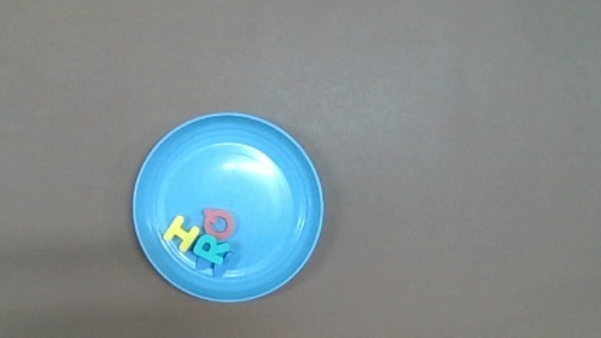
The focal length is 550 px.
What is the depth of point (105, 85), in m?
0.581
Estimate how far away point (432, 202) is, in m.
0.597
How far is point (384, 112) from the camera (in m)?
0.588
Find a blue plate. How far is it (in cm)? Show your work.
Pixel: (228, 203)
Endpoints: (134, 208), (323, 208)
Size in pixels = 323 - 134 = 189 px
True size ~ 19.7 cm
Depth = focal length * true size / size in pixels = 550 * 19.7 / 189 = 57.3 cm
